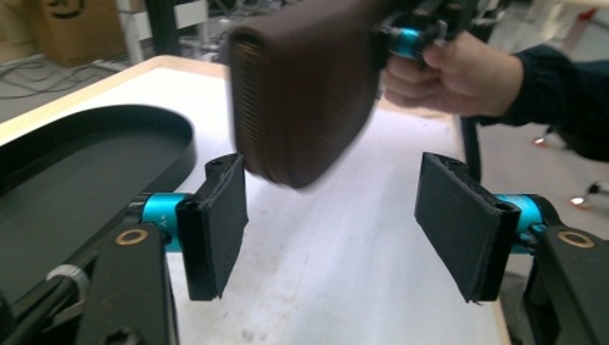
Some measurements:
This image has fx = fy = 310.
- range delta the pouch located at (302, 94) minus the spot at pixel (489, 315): -3.4 in
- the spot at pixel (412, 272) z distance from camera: 9.7 in
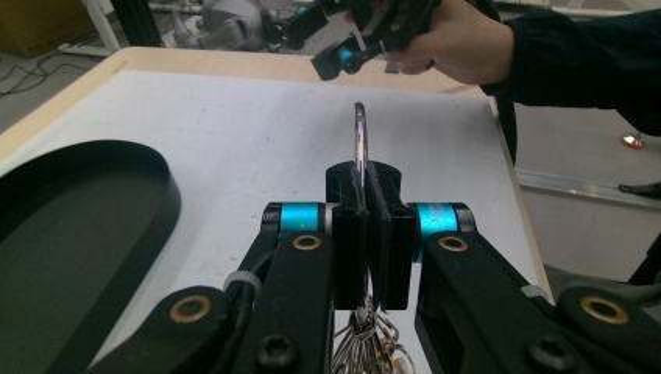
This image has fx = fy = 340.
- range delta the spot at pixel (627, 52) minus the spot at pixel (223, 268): 1.6 in
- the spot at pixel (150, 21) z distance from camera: 44.6 in
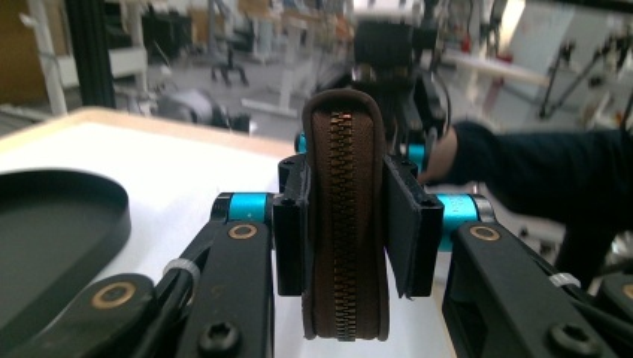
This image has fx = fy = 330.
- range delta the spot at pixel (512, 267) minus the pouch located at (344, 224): -1.4 in
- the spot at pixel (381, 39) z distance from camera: 9.0 in
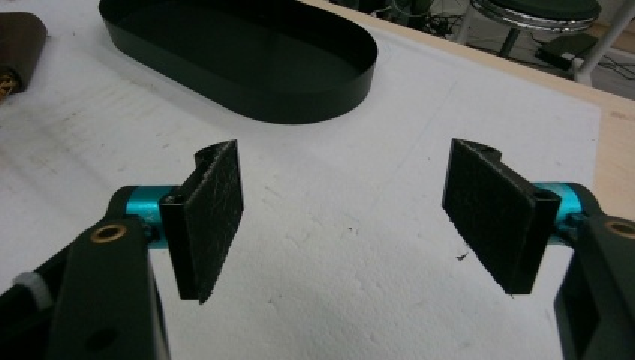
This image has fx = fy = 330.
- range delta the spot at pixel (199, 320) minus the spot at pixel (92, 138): -3.1 in
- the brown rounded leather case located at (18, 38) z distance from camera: 11.0 in
